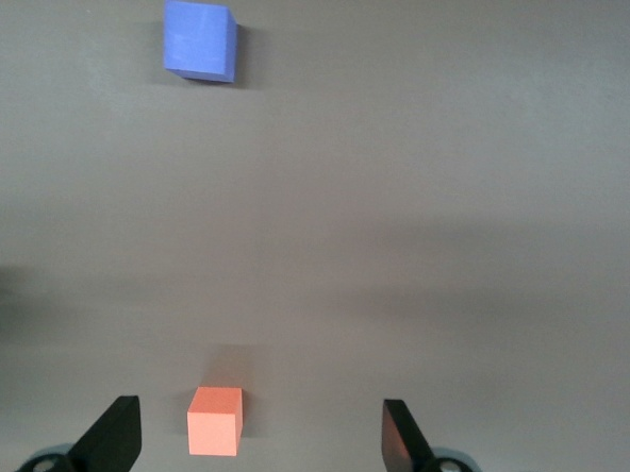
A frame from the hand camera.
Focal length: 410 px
To reach the blue block at (x=200, y=31) from the image centre, should the gripper move away from or towards the image's left edge?
=> towards
Is the orange block at (x=215, y=411) inside a full-height crop that spans from the image's right edge to the gripper?
=> no
Would a sideways shift to the camera's right take the gripper toward or away from the orange block at (x=215, y=411)?
=> away from
Which side of the blue block at (x=200, y=31) would you tap to send it away from the middle of the picture, left or right?
=> right
